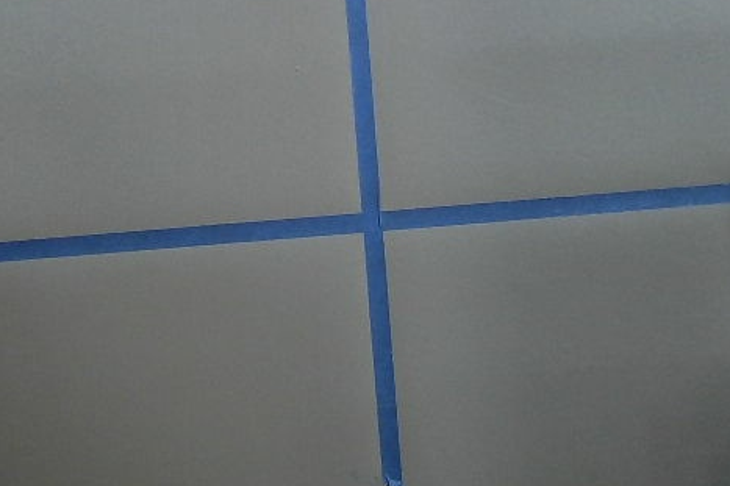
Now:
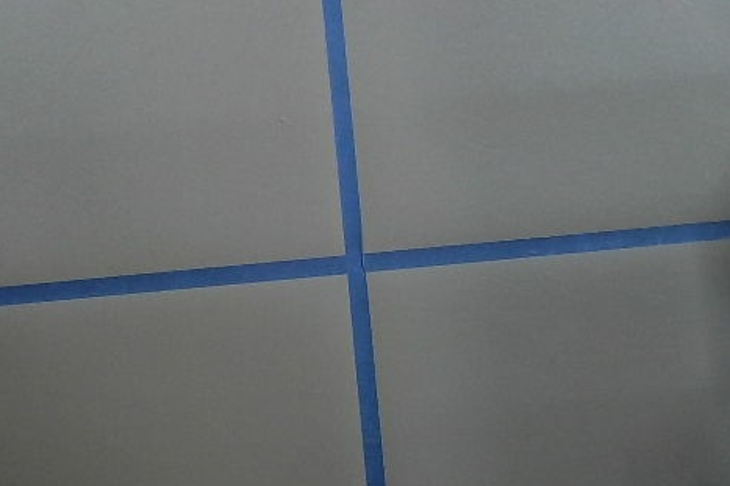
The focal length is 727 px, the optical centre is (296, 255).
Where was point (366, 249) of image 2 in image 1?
[383, 206]
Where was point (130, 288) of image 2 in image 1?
[136, 245]
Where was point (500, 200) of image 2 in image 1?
[525, 157]
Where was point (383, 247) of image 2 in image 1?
[401, 205]
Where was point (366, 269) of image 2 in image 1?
[383, 228]
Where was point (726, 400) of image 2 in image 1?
out of view
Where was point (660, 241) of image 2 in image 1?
[690, 202]
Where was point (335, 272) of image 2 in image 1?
[350, 231]
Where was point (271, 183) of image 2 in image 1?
[284, 136]
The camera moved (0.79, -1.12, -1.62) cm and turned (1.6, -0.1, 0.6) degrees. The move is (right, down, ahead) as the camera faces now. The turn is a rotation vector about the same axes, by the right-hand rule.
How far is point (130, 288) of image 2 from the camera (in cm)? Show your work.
Match in image 1: (136, 245)
Lens distortion: small
Corrected for the turn = (136, 245) rotated by (-1.6, 0.1, -0.6) degrees = (137, 267)
Disparity in y = 267 - 288 = -21 px
Pixels from centre = 267 - 255 = 12 px
Depth = (focal length * move down - pixels from centre * move ahead) / disparity = (727 * (-1.12) - 12 * (-1.62)) / (-21) = (-814.24 - (-19.44)) / (-21) = -794.8 / (-21) = 37.8 cm
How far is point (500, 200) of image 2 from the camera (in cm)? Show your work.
Match in image 1: (525, 157)
Lens distortion: small
Corrected for the turn = (525, 157) rotated by (-1.6, 0.1, -0.6) degrees = (525, 175)
Disparity in x = 525 - 500 = 25 px
Pixels from centre = 525 - 296 = 229 px
Depth = (focal length * move right - pixels from centre * move ahead) / disparity = (727 * 0.79 - 229 * (-1.62)) / 25 = (574.33 - (-370.98)) / 25 = 945.31 / 25 = 37.8 cm
